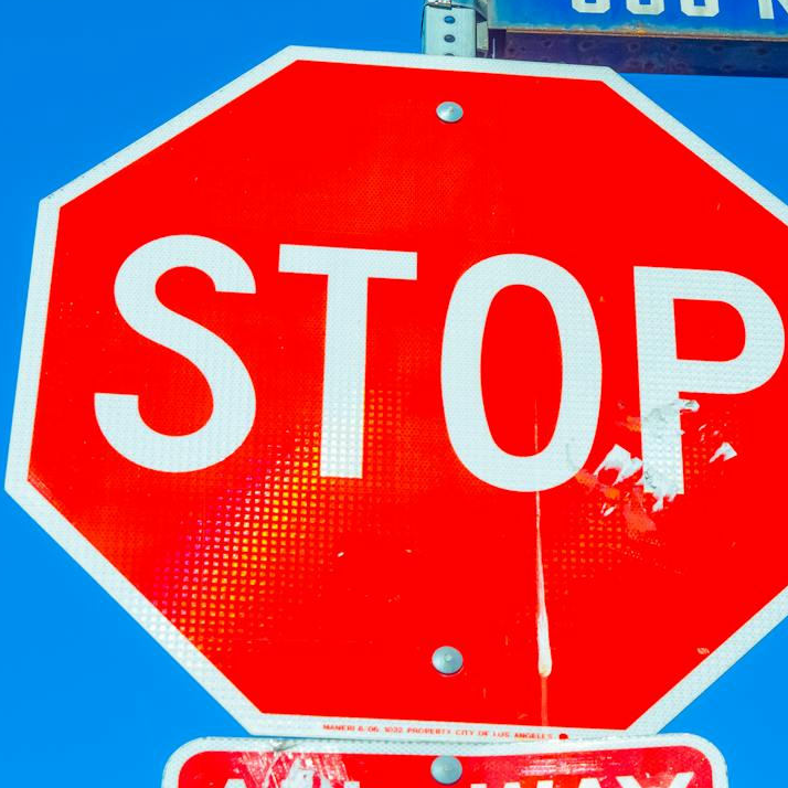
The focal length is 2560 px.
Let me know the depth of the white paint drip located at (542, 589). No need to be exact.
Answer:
About 2.1 meters.
